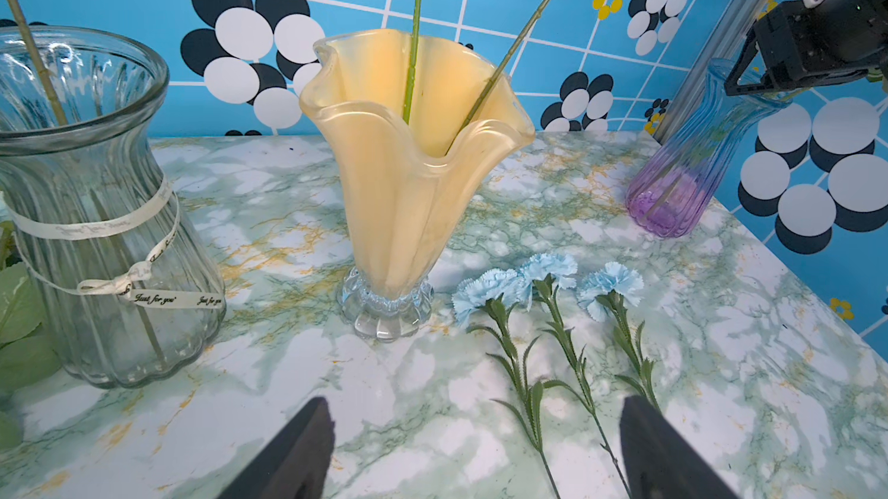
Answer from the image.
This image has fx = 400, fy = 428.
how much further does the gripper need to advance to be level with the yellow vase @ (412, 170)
It's 138 mm.
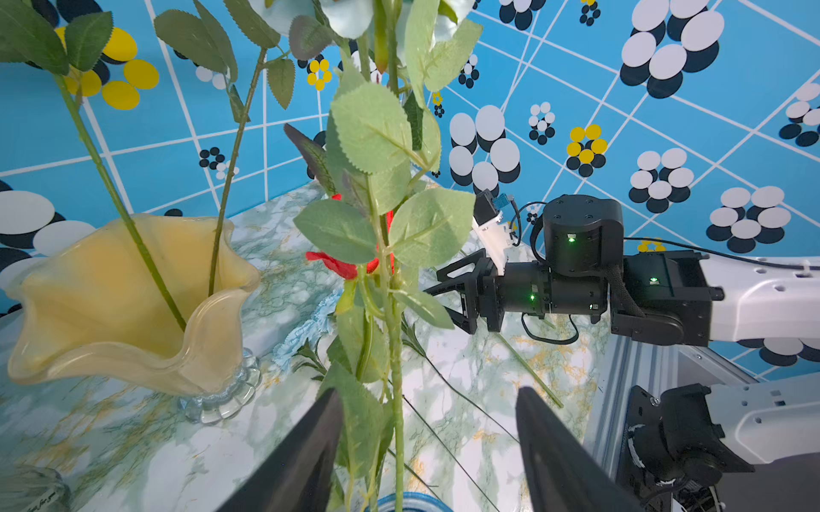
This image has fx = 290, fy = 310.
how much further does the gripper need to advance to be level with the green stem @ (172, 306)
It's 162 mm.
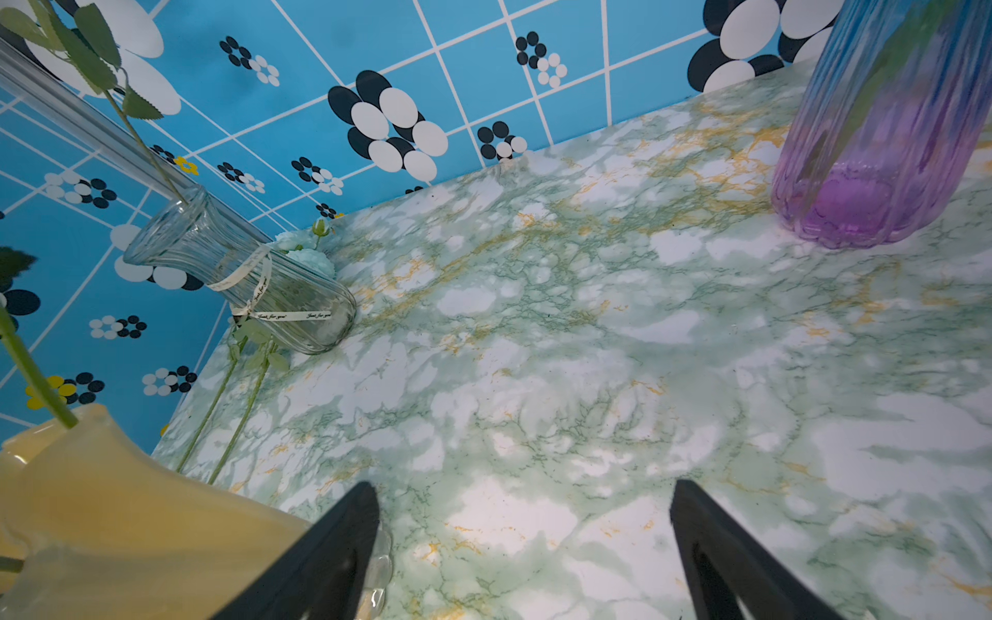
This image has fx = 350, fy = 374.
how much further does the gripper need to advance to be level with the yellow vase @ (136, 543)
It's 34 mm.
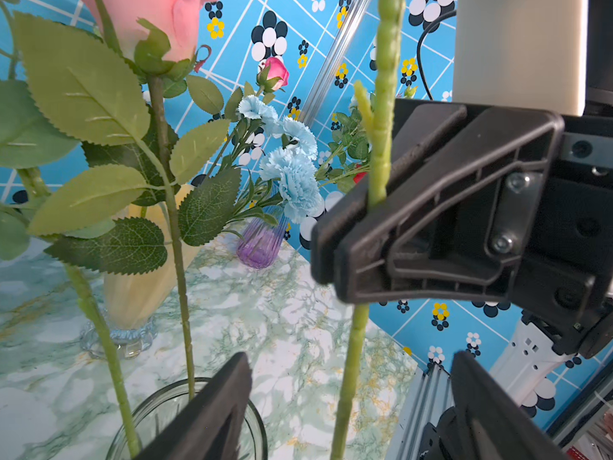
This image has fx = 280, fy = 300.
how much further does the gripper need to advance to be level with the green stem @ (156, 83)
It's 98 mm.
